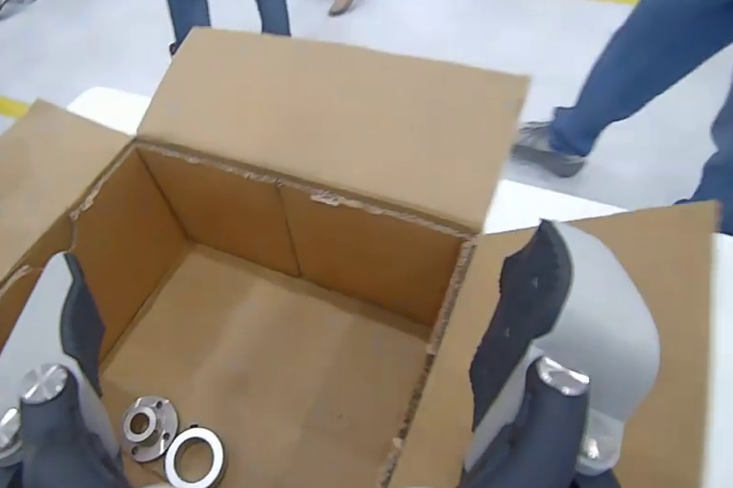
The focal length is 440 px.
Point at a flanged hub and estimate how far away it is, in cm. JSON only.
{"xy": [148, 423], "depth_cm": 39.6}
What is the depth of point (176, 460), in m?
0.372
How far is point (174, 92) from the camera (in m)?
0.399
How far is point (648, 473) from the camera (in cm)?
14.5
